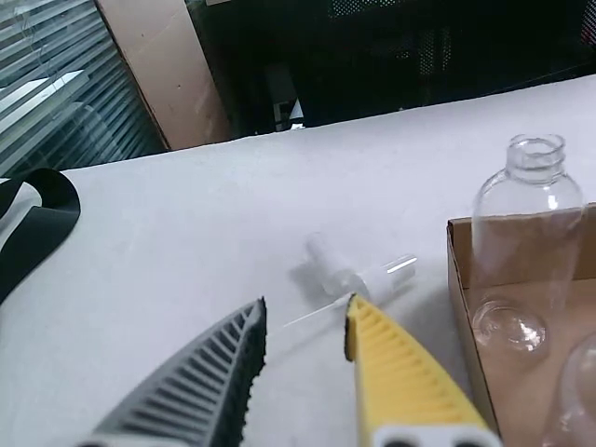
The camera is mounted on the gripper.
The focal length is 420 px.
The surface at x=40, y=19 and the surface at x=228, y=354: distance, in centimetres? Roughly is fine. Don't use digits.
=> one hundred five centimetres
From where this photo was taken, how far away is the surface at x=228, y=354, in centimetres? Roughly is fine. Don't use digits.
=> ten centimetres
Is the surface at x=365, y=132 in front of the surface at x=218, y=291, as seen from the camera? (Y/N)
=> N
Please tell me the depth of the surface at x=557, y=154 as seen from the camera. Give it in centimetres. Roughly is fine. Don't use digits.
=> fifteen centimetres
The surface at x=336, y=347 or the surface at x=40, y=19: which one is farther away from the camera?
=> the surface at x=40, y=19
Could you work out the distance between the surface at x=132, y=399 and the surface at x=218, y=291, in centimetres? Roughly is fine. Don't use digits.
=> twenty-two centimetres
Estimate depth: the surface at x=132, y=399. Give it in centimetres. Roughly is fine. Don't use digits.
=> nine centimetres
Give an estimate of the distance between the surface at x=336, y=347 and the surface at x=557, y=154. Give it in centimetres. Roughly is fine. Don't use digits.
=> sixteen centimetres
